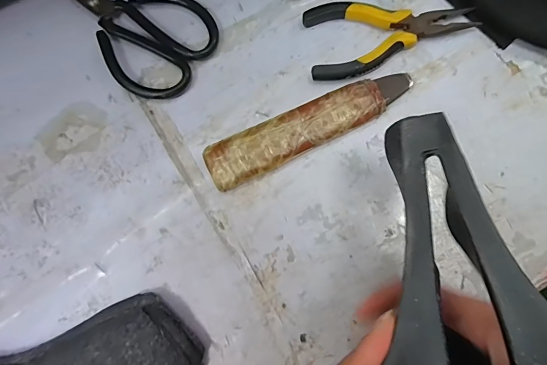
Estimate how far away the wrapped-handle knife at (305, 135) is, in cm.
33.6
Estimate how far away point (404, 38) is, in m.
0.345
